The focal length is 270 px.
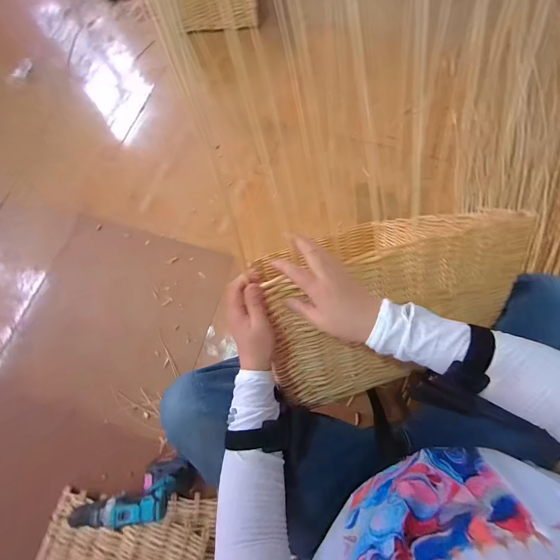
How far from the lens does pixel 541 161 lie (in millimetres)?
1011

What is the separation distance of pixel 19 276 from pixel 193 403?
1042 millimetres

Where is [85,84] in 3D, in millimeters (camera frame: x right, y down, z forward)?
(-1021, -1024, 1417)

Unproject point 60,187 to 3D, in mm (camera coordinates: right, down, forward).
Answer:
(-986, -416, 1214)

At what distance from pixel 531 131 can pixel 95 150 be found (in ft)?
6.37

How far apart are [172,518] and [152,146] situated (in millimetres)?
1386

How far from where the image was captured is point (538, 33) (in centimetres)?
118.3

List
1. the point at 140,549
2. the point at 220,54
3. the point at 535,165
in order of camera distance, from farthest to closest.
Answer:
the point at 220,54
the point at 535,165
the point at 140,549

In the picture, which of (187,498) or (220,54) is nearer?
(187,498)

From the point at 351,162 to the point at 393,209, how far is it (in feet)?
0.90

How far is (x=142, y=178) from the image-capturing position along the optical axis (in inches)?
43.85

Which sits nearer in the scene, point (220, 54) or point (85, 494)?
point (85, 494)

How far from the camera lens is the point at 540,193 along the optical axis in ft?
3.18

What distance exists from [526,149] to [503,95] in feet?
0.83

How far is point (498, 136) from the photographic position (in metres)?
1.04

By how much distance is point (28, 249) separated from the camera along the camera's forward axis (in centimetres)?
105.4

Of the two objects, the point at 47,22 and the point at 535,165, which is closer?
the point at 535,165

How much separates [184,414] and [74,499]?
2.368 feet

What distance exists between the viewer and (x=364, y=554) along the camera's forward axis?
0.24m

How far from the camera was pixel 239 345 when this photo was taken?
1.200ft

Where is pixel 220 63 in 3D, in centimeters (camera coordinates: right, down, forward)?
(-26.6, -97.1, 121.2)

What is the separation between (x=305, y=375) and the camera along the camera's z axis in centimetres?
47.5

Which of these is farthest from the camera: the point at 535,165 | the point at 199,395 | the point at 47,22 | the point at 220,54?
the point at 47,22
